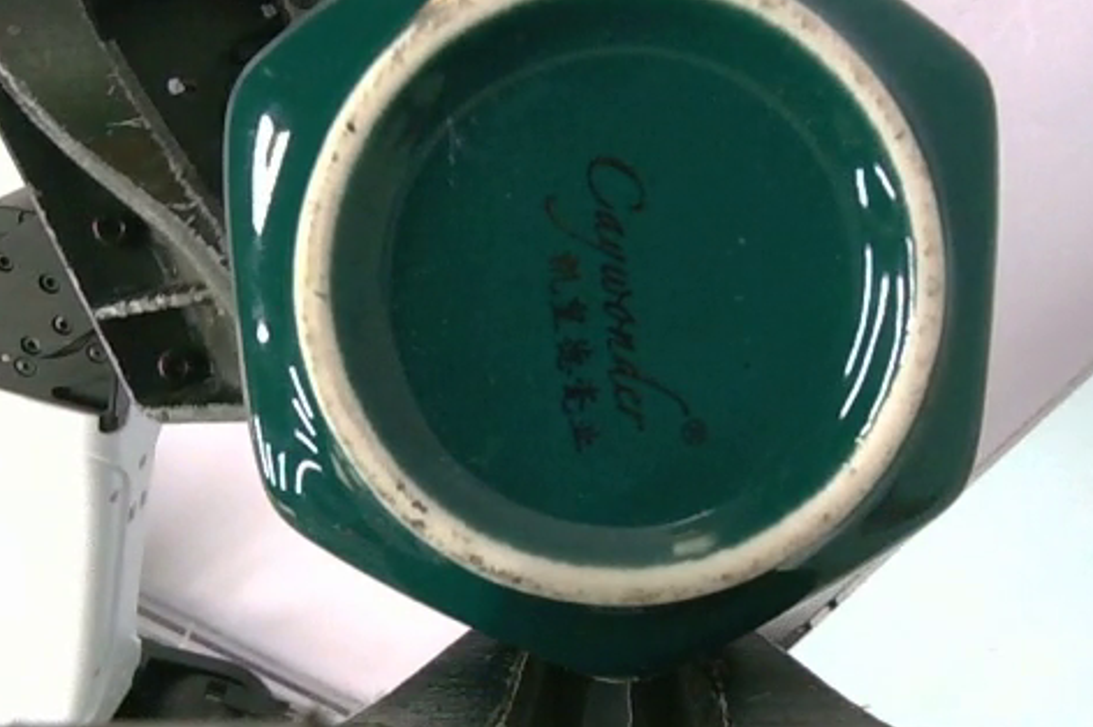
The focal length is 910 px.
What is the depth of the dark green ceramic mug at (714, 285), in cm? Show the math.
Actual size: about 6.9 cm
Edges: (239, 285), (987, 285)
Apparent size = 987 - 239 = 748 px
Distance = focal length * actual size / apparent size = 910 * 6.9 / 748 = 8.4 cm
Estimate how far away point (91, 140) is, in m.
0.155
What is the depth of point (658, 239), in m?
0.083
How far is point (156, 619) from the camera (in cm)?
67.5
